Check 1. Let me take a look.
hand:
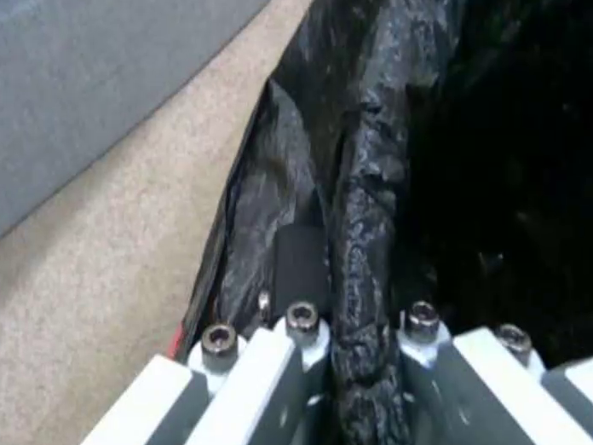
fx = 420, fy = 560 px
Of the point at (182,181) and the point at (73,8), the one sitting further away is the point at (182,181).
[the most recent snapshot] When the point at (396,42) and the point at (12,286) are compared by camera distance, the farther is the point at (12,286).
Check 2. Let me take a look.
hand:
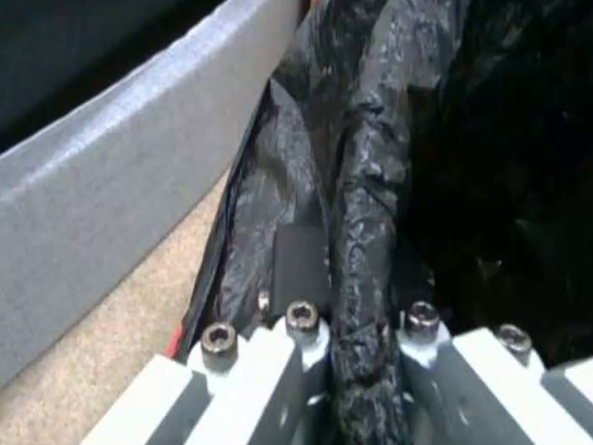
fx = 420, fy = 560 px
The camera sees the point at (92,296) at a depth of fifty-one centimetres.
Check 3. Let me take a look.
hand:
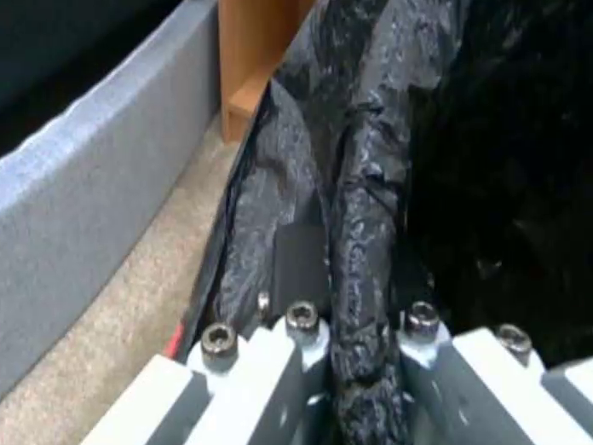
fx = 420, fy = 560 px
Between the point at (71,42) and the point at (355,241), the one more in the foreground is the point at (355,241).
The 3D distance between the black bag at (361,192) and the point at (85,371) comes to forty-nine centimetres.
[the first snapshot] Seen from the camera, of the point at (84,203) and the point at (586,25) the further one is the point at (84,203).
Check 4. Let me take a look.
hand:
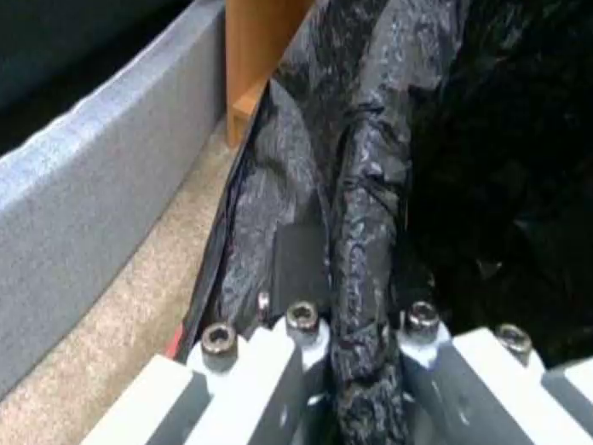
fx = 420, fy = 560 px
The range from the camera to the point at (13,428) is forty-four centimetres.
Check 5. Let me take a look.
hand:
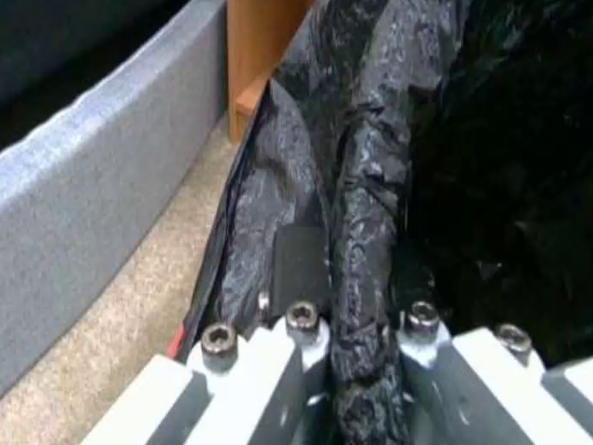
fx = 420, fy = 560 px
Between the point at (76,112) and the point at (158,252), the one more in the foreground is the point at (76,112).
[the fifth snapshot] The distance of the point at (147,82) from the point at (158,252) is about seventeen centimetres.
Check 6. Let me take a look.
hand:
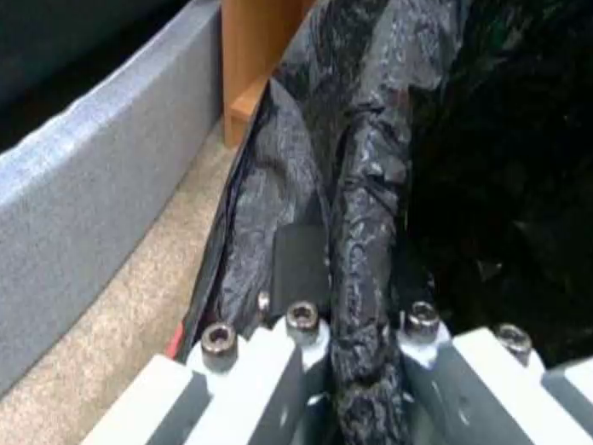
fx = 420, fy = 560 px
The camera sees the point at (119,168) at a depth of fifty-two centimetres.
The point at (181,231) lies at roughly sixty-two centimetres from the camera.
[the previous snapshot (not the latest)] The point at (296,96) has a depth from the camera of fourteen centimetres.
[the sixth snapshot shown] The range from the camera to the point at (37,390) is forty-six centimetres.
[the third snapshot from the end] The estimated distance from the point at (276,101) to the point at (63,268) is forty-two centimetres.
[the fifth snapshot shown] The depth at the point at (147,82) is fifty-three centimetres.
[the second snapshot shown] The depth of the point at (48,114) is forty-two centimetres.
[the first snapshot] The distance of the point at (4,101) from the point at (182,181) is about nineteen centimetres.
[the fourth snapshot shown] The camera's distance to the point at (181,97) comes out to sixty-two centimetres.
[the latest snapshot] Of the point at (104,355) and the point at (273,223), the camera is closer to the point at (273,223).
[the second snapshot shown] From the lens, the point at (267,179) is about fourteen centimetres away.
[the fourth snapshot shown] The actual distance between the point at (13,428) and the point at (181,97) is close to thirty-seven centimetres.
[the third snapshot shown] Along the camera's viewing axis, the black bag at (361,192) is ten centimetres out.
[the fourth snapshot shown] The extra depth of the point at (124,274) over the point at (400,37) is forty-six centimetres.
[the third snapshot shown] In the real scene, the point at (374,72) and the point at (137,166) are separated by fifty-one centimetres, point to point.
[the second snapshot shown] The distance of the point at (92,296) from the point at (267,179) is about forty-five centimetres.
